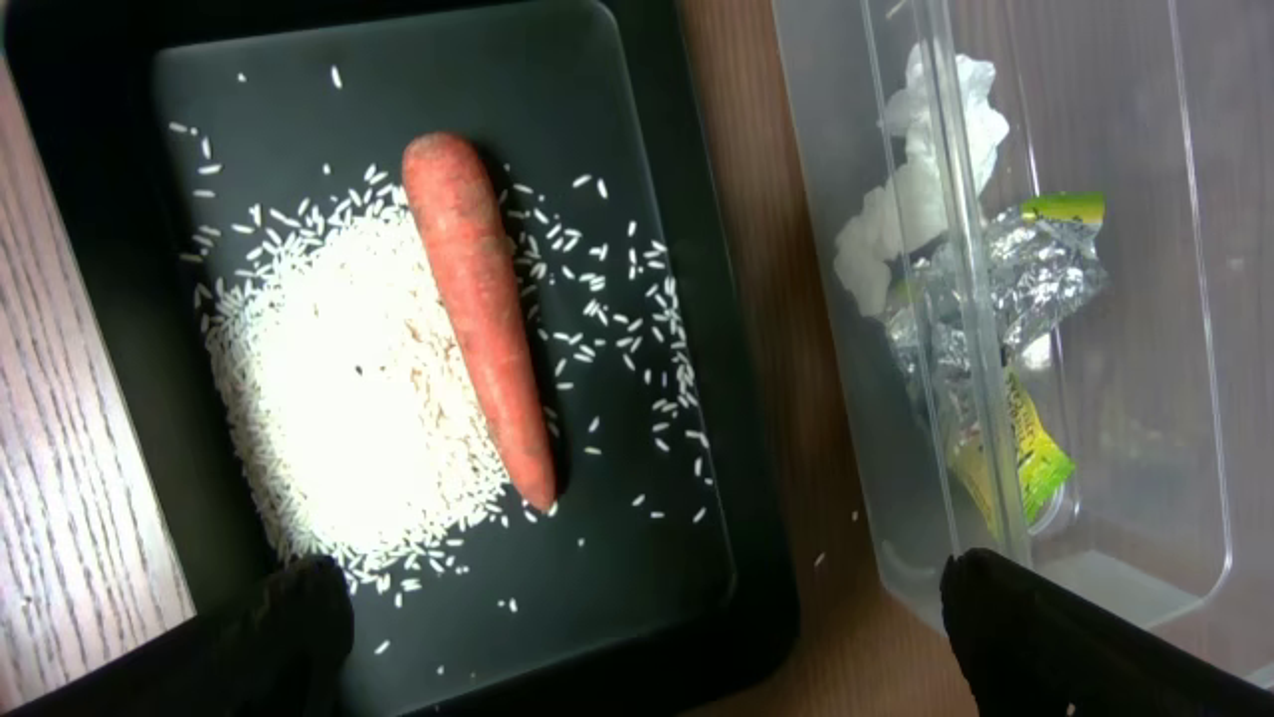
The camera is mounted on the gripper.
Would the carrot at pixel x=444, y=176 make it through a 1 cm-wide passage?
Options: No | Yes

No

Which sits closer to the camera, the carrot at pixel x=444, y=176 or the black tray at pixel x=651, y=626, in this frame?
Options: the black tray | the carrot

the carrot

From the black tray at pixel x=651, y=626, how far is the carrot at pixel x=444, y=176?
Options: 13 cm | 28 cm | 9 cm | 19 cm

19 cm

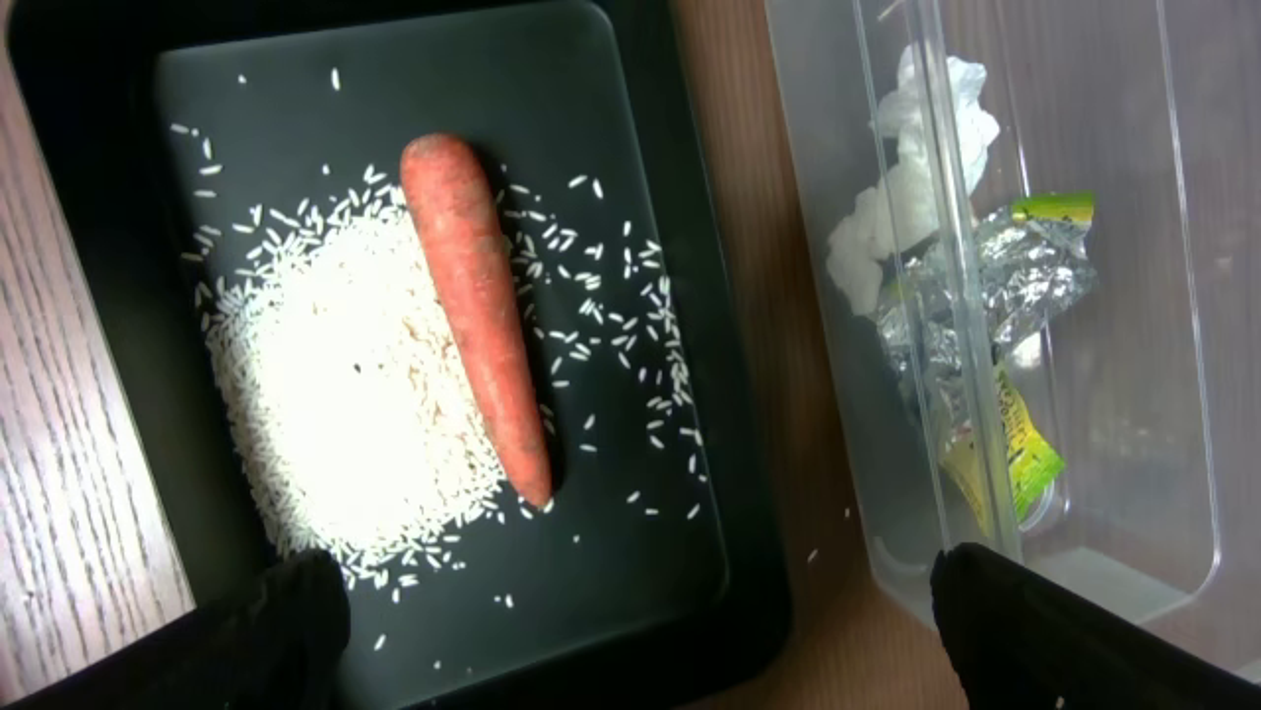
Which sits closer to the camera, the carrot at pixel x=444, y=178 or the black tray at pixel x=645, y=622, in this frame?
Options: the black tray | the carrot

the carrot

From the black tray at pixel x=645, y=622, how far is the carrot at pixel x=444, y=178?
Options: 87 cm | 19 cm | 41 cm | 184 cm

19 cm

